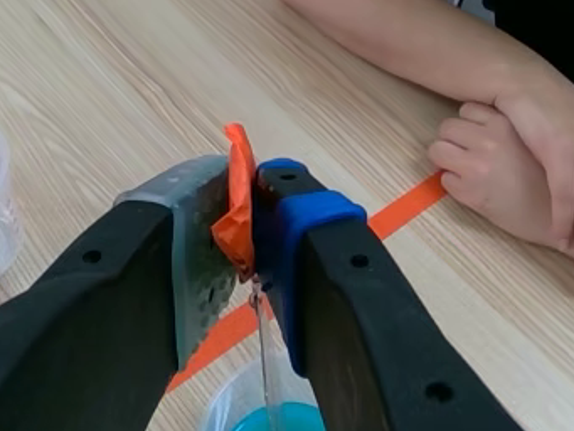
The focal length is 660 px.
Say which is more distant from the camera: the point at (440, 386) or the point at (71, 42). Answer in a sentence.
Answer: Between the point at (440, 386) and the point at (71, 42), the object deeper in the scene is the point at (71, 42).
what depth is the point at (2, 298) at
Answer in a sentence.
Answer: Measured from the camera, the point at (2, 298) is 17.0 inches away.
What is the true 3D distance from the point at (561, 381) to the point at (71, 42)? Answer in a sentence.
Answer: distance from the point at (561, 381) to the point at (71, 42) is roughly 18.5 inches
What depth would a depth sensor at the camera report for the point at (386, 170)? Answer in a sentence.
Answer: The camera's distance to the point at (386, 170) comes out to 20.1 inches.
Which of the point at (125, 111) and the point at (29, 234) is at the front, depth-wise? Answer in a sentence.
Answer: Of the two, the point at (125, 111) and the point at (29, 234), the one nearest the camera is the point at (29, 234).
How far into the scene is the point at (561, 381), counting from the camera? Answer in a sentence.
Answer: Measured from the camera, the point at (561, 381) is 16.6 inches away.
